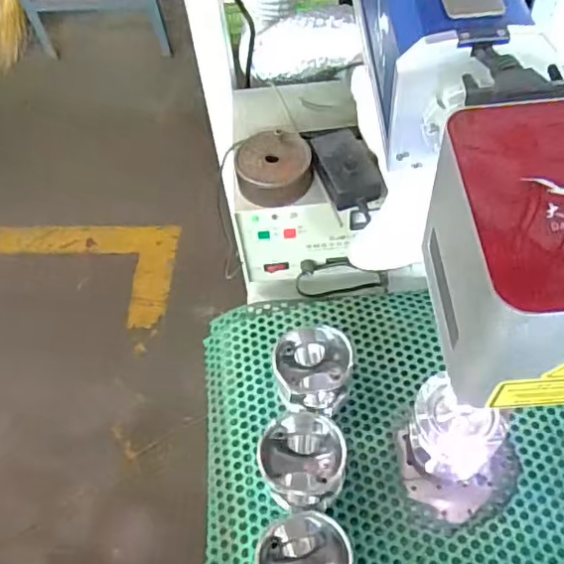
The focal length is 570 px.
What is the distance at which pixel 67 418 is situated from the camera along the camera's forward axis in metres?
1.420

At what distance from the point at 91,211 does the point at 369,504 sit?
1802mm

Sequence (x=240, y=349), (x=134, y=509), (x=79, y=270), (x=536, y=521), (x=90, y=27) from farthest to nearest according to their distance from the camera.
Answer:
(x=90, y=27), (x=79, y=270), (x=134, y=509), (x=240, y=349), (x=536, y=521)

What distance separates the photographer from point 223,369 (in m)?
0.644

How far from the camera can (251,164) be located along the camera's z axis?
59.2 centimetres

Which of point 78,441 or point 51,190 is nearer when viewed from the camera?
point 78,441

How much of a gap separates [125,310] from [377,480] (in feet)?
3.700

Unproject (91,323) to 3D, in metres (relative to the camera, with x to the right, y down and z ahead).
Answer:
(-0.512, 0.111, 1.541)

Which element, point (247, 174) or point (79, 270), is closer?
point (247, 174)

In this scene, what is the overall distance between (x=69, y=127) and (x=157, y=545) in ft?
4.932

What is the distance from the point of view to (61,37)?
2.060 meters

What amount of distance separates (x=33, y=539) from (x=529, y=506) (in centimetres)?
115.1

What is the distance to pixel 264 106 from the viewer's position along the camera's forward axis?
67.9cm

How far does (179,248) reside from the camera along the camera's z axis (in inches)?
66.26

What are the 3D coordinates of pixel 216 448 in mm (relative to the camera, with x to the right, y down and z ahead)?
(-69, 176, 605)

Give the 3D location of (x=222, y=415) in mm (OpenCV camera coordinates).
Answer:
(-64, 145, 621)

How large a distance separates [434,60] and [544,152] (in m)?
0.118

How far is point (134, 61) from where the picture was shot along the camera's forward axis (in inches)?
80.81

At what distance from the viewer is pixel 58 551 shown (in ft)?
4.165

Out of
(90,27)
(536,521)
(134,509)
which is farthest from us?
(90,27)

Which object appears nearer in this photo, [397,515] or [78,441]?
[397,515]

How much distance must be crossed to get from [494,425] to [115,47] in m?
1.987

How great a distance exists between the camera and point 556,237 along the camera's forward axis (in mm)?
236
